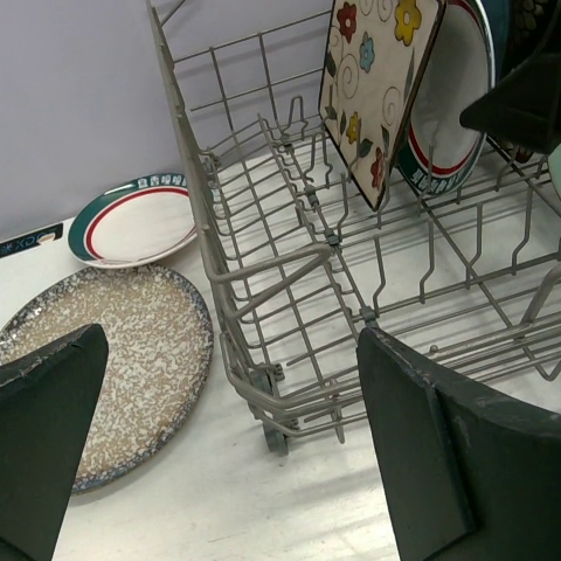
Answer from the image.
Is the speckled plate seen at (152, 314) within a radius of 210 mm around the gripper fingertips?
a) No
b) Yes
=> a)
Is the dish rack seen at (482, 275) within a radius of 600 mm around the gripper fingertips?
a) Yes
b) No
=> a)
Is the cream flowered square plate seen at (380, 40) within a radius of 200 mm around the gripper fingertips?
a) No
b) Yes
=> a)
